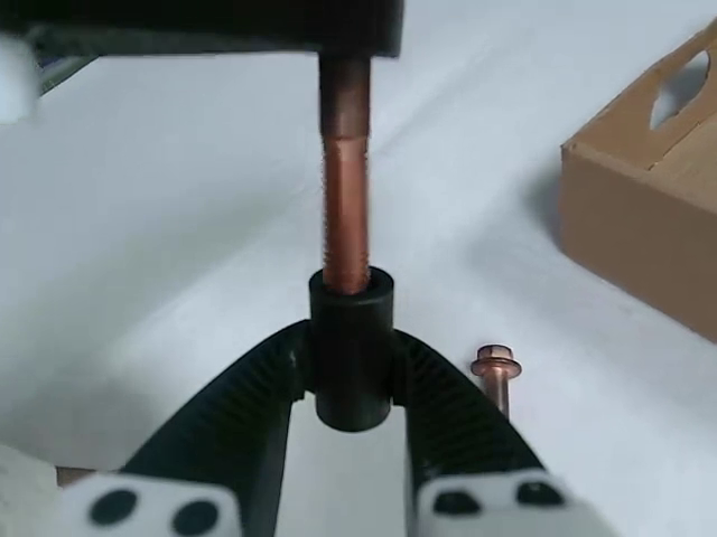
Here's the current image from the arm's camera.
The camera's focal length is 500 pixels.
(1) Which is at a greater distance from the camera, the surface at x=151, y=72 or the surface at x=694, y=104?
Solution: surface at x=151, y=72
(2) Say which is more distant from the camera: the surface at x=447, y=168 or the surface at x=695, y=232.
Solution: surface at x=447, y=168
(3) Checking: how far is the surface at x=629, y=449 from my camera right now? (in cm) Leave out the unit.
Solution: 18.8
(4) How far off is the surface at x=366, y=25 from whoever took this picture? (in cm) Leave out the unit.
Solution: 9.4
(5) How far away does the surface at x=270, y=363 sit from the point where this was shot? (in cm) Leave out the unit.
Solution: 11.7
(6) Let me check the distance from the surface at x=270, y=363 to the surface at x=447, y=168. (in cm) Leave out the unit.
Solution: 22.3
